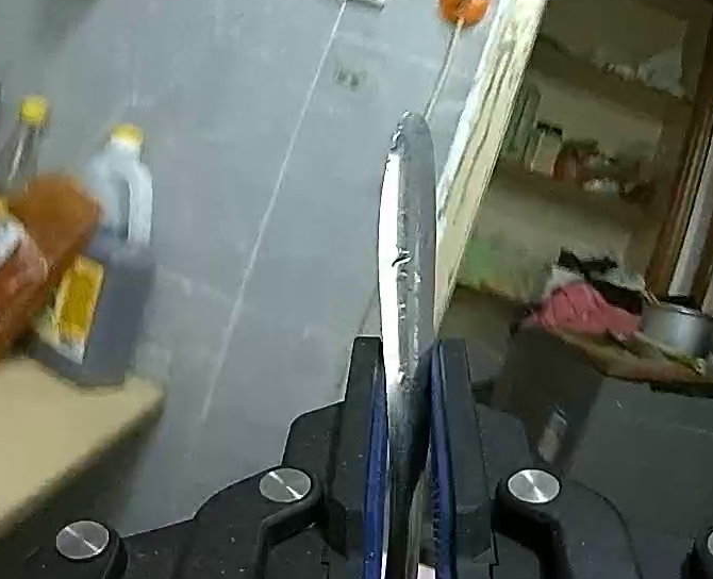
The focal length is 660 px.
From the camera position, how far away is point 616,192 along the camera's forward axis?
193.8 cm

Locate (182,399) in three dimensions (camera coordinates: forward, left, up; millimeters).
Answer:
(693, 189, -123)

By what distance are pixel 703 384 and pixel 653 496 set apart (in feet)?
0.74

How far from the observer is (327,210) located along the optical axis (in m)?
0.67

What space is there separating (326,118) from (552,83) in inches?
60.14

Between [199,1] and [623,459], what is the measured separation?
3.177 ft

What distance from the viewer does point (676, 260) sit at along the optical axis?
6.039 feet

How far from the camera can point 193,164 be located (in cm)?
66.5

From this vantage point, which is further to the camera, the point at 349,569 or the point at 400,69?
the point at 400,69

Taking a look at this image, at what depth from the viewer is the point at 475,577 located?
73 millimetres

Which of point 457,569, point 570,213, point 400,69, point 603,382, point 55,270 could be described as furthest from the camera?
point 570,213

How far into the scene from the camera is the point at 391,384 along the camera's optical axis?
10.9 cm

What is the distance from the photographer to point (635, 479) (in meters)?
1.06

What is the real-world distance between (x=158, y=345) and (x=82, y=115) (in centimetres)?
26.5

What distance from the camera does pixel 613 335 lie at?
4.356ft

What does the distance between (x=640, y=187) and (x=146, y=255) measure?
1.76 metres

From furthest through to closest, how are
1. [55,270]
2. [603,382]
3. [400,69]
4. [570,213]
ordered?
[570,213], [603,382], [400,69], [55,270]

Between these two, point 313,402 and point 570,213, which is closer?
point 313,402

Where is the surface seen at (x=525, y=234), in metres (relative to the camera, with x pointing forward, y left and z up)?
(2.001, -0.528, 0.166)

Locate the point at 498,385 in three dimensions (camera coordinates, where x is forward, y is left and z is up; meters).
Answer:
(1.513, -0.331, -0.232)

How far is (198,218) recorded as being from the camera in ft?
2.20

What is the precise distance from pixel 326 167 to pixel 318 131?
0.04 meters

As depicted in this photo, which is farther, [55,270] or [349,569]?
[55,270]
